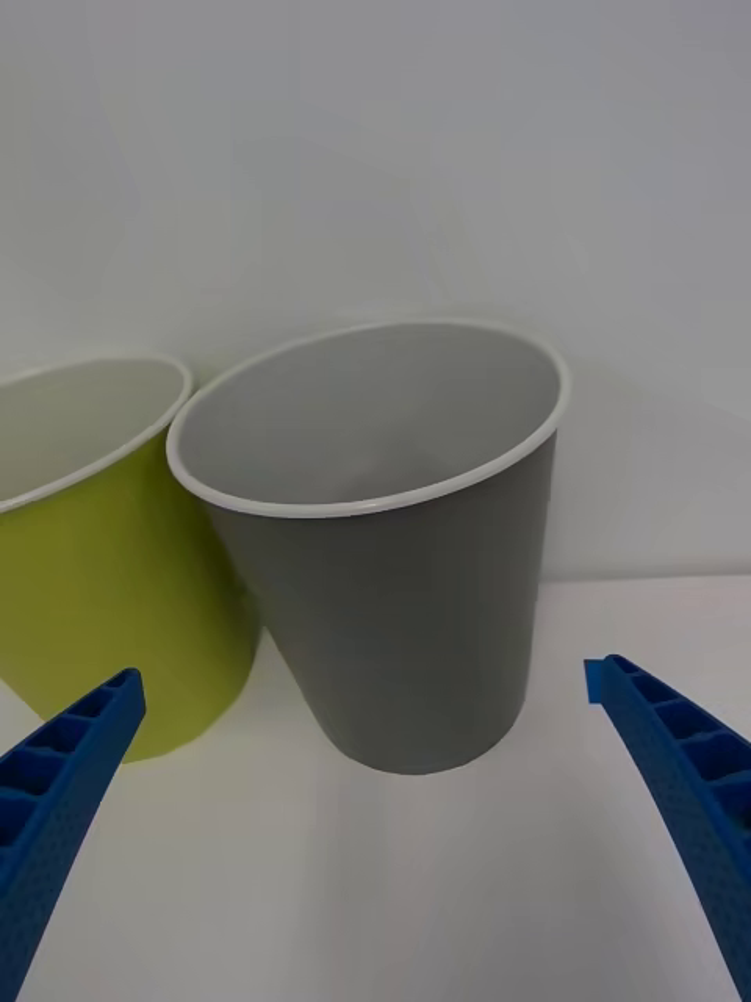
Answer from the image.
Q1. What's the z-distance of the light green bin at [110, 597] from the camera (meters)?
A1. 0.340 meters

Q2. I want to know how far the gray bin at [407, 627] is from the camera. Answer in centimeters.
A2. 29.7 centimeters

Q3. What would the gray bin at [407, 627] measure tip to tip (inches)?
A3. 10.4 inches

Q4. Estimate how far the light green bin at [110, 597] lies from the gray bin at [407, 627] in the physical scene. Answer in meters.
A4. 0.168 meters

